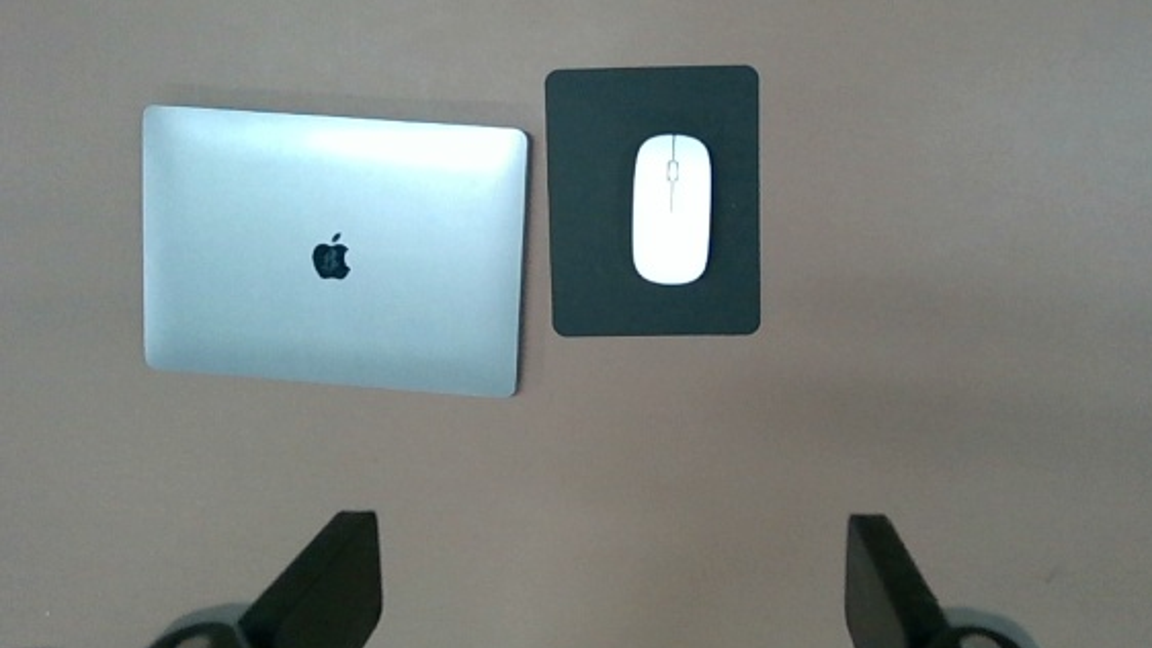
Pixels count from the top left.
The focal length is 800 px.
If the image were flipped vertically, which would be further left, the laptop at pixel (335, 249) or the mouse at pixel (671, 210)?
(A) the mouse
(B) the laptop
Answer: (B) the laptop
Would a hand coming straight in from the right edge of the frame pass the laptop at pixel (335, 249)'s horizontal position before reaching the mouse at pixel (671, 210)'s?
(A) yes
(B) no
Answer: (B) no
